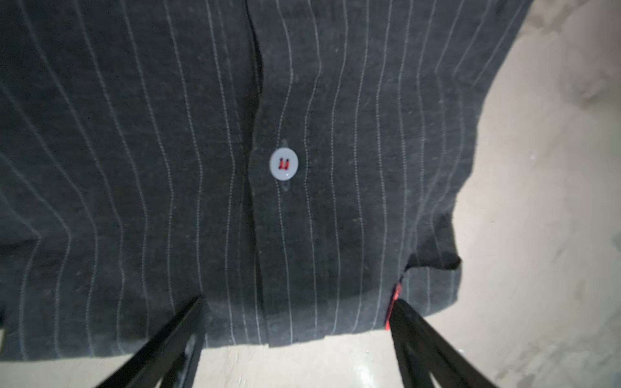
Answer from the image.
In the photo, the grey pinstripe shirt at pixel x=154, y=97 appears, relative to the white button, more to the left.
In image terms, the vertical direction the grey pinstripe shirt at pixel x=154, y=97 must move to reach the white button is down.
